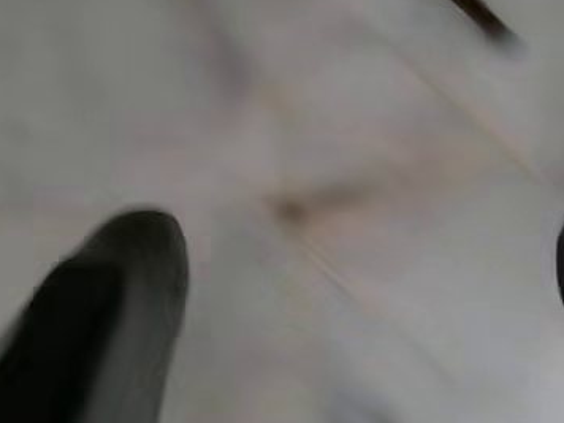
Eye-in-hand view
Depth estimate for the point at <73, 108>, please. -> That's 82.2 centimeters.
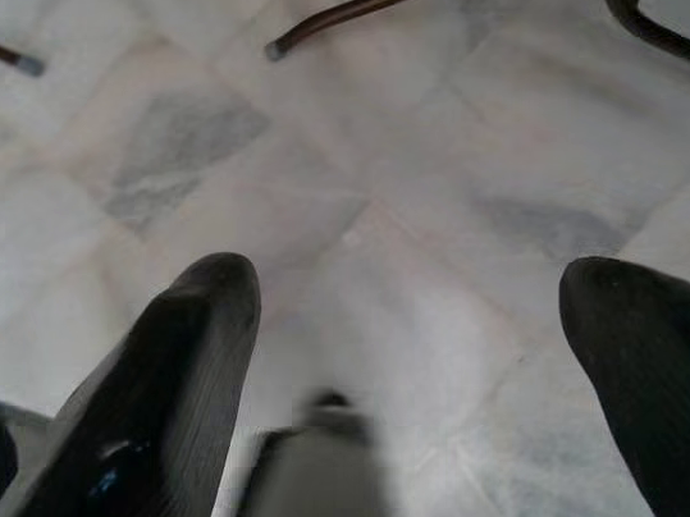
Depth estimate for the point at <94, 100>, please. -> That's 78.2 centimeters.
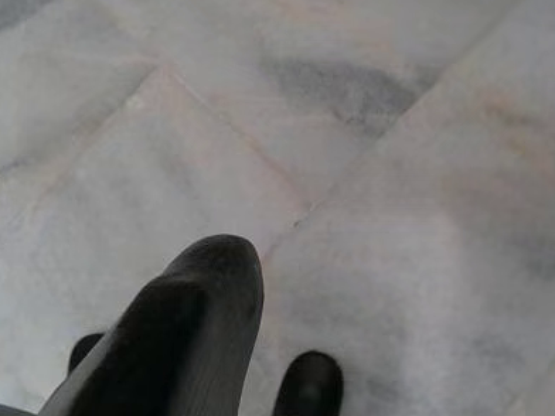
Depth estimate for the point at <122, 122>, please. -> That's 75.0 centimeters.
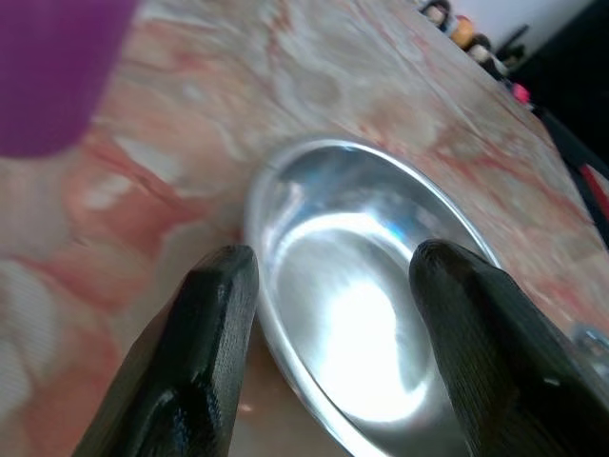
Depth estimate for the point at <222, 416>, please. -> That's 6.4 centimeters.
